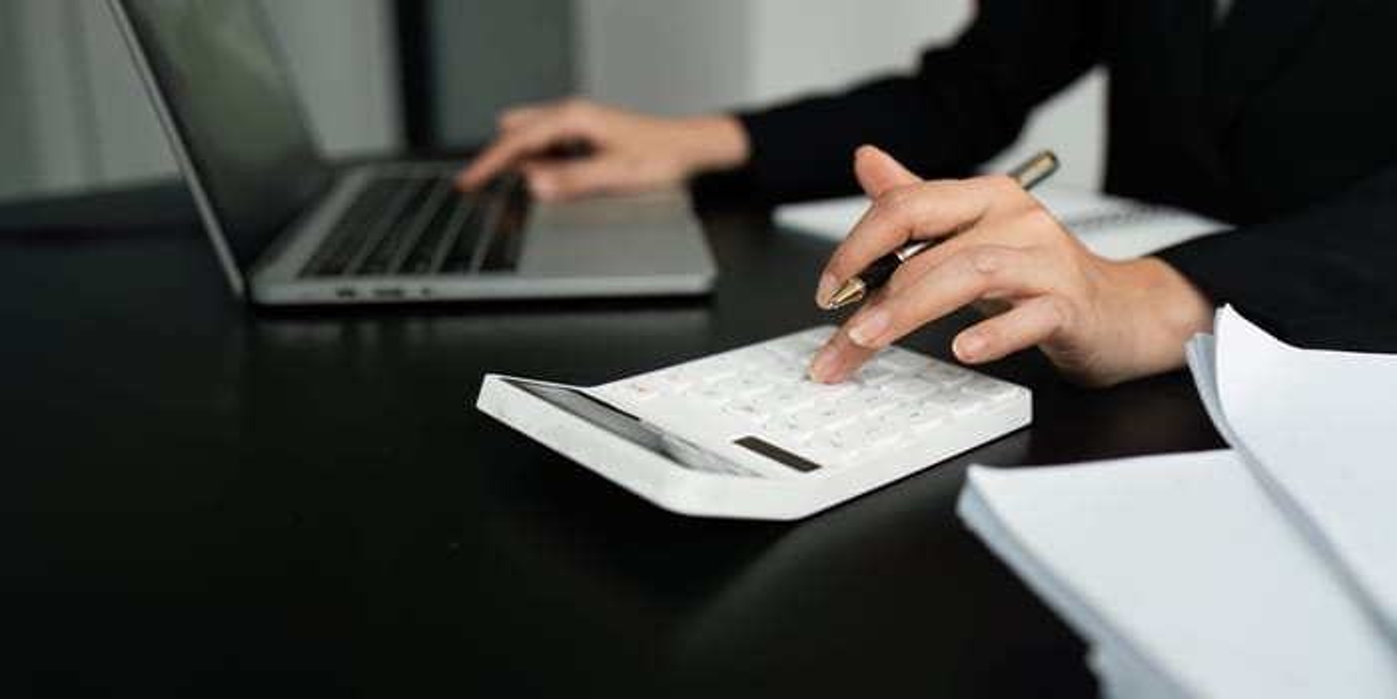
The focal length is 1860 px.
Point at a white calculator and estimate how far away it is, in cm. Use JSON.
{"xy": [765, 426], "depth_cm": 63.4}
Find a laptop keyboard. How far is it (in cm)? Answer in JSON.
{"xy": [426, 228], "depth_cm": 96.5}
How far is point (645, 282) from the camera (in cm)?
84.7
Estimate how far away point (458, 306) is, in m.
0.85
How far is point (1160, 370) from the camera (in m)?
0.73
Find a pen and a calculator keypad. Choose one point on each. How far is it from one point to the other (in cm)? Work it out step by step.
Pen: at (915, 248), depth ≈ 70.8 cm
Calculator keypad: at (827, 408), depth ≈ 65.3 cm
Difference across the image ≈ 7.0 cm
Depth difference = 70.8 − 65.3 = 5.5 cm
Total distance = √(difference across the image² + depth difference²) = √(7.0² + 5.5²) = 8.9 cm
